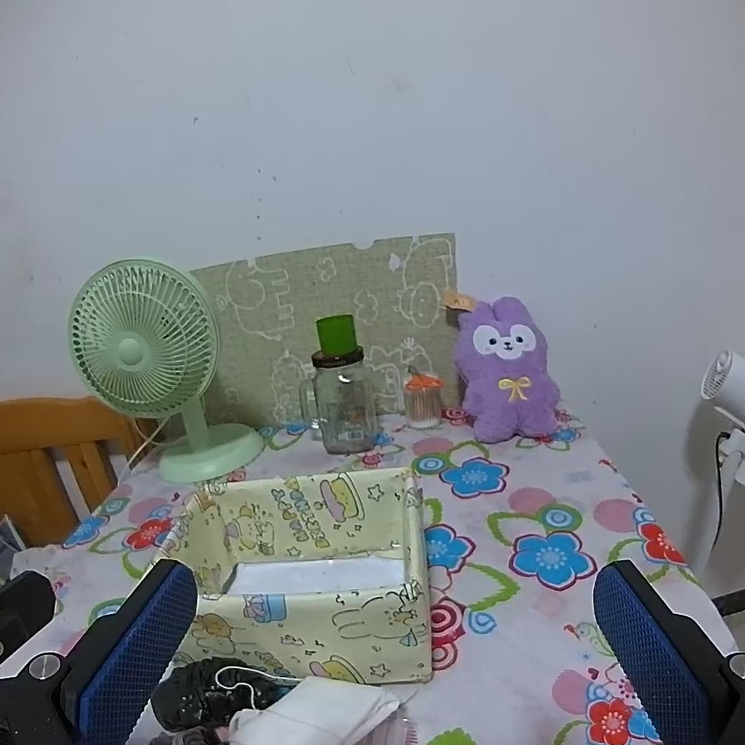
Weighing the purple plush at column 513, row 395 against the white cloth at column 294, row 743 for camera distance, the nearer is the white cloth.
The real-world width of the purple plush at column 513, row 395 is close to 121 millimetres.
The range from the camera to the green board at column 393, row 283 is 714 millimetres.
